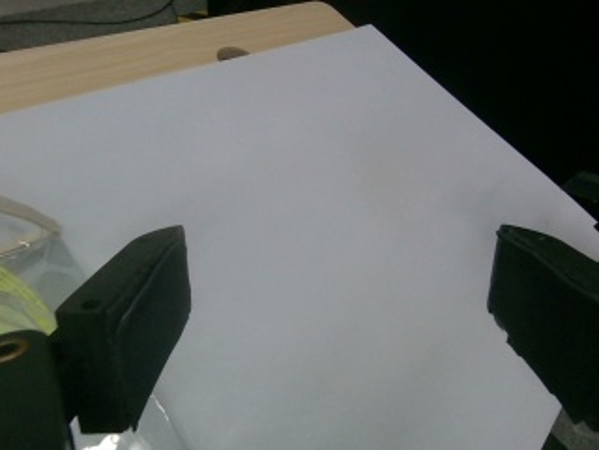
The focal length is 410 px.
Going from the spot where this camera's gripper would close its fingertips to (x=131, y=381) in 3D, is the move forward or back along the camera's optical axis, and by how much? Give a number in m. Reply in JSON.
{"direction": "back", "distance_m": 0.045}

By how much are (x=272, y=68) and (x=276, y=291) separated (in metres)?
0.29

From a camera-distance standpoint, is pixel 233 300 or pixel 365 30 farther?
pixel 365 30

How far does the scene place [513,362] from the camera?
14.54 inches

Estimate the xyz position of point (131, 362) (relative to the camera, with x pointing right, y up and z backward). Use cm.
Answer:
(-2.8, -2.3, -6.7)

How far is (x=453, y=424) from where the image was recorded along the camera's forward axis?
318 millimetres

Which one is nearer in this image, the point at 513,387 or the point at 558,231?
the point at 513,387

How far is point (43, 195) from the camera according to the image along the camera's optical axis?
315 mm

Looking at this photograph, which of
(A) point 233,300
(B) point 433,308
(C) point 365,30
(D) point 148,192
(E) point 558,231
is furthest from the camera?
(C) point 365,30

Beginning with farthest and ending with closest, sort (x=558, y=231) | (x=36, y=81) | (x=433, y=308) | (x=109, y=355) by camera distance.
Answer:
(x=558, y=231) > (x=36, y=81) > (x=433, y=308) > (x=109, y=355)

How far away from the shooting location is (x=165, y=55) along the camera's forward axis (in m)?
0.48

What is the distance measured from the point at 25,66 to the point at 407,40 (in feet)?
2.14

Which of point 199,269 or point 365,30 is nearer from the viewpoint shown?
point 199,269

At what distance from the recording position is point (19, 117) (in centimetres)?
34.6

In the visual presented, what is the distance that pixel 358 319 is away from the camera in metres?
0.34

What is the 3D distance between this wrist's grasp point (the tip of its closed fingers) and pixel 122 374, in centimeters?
6.4

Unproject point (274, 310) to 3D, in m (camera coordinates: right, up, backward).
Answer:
(-0.020, -0.068, -0.323)

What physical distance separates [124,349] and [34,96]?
1.386 ft

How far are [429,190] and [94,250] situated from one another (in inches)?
13.66

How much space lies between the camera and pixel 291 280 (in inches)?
13.51

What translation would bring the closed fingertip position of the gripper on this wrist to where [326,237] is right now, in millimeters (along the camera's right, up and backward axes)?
(15, -5, -268)

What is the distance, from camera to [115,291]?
67 mm

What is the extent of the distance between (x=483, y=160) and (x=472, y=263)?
174 millimetres

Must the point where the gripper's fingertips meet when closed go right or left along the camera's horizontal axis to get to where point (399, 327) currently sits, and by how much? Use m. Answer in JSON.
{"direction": "right", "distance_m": 0.076}

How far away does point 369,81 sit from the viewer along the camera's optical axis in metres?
0.55

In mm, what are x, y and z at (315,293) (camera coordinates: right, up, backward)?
(13, -58, -344)

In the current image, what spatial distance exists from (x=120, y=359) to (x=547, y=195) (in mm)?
588
